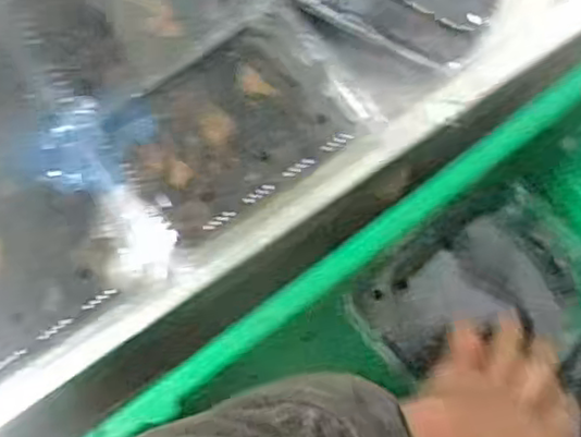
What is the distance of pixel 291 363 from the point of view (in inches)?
21.68

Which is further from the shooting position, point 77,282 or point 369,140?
point 369,140

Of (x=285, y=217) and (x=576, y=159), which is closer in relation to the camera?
(x=285, y=217)

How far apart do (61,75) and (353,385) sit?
0.835 feet

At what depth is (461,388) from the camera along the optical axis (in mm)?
421

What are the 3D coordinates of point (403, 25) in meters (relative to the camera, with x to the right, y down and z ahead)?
(0.077, -0.134, 0.513)

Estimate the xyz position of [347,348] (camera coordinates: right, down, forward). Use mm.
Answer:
(39, 91, 534)

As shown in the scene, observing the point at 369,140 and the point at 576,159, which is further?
the point at 576,159

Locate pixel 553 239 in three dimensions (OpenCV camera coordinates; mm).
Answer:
(196, 15, 580)

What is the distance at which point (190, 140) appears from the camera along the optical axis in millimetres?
461

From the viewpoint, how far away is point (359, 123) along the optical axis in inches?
19.35

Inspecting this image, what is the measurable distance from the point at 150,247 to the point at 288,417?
0.184 meters

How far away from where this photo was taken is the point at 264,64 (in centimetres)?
48.4

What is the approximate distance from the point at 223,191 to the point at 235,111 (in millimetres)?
53

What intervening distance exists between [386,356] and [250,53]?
22.5 centimetres

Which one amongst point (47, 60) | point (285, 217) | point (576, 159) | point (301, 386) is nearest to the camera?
point (301, 386)

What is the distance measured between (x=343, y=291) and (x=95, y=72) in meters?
0.231

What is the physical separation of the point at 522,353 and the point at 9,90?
0.358 m

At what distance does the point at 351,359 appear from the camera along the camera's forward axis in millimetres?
533

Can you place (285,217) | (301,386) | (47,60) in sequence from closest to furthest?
(301,386)
(47,60)
(285,217)

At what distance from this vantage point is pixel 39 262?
445 millimetres

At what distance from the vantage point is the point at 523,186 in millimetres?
573

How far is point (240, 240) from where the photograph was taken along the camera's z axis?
46.0cm
